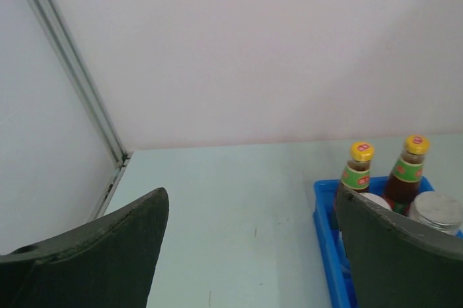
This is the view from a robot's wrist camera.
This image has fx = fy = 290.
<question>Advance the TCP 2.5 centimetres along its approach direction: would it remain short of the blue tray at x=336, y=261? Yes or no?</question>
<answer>yes</answer>
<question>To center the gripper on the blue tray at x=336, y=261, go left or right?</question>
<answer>right</answer>
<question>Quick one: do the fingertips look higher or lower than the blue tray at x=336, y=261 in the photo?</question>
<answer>higher</answer>
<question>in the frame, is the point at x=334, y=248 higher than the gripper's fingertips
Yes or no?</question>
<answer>no</answer>
